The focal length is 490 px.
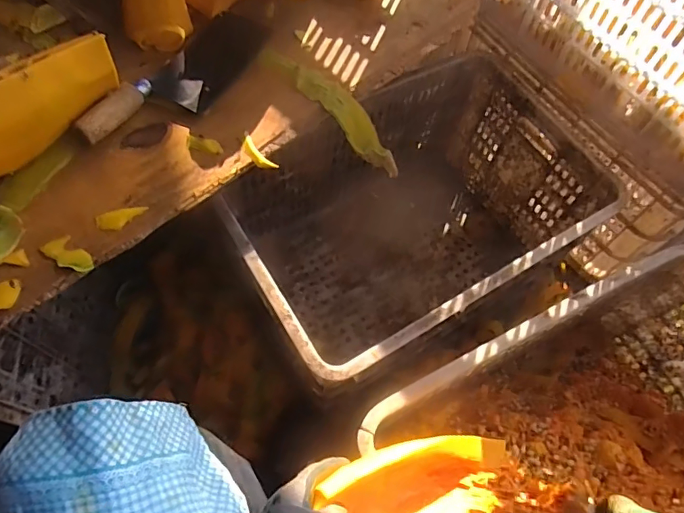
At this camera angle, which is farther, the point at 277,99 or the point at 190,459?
the point at 277,99

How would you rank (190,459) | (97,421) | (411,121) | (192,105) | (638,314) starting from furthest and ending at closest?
(411,121) → (638,314) → (192,105) → (190,459) → (97,421)

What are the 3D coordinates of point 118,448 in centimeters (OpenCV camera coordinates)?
(-16.1, 13.8, 35.8)

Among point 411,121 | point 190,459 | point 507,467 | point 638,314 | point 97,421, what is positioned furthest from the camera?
point 411,121

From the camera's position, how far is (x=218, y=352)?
2.624 ft

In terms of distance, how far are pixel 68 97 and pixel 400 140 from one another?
1.955 ft

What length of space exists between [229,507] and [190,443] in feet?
0.205

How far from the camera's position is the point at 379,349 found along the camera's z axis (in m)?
0.541

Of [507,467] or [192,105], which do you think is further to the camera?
[192,105]

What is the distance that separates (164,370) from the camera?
78.6 centimetres

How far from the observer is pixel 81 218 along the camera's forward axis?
1.713 feet

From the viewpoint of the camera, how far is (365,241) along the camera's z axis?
908 millimetres

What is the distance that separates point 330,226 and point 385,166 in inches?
11.10

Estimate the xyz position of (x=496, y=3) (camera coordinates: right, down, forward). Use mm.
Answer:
(248, -404, 775)

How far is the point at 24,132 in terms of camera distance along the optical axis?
0.518m

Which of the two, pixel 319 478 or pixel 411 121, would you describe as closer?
pixel 319 478

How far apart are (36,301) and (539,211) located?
74.3 centimetres

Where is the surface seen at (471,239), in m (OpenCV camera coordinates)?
(0.247, -0.033, 0.922)

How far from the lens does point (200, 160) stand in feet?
1.852

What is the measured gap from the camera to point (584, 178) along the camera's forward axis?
2.369ft

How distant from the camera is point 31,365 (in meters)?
0.579

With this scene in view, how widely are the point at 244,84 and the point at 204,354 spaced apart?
43.0cm

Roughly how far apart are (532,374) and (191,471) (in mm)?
593
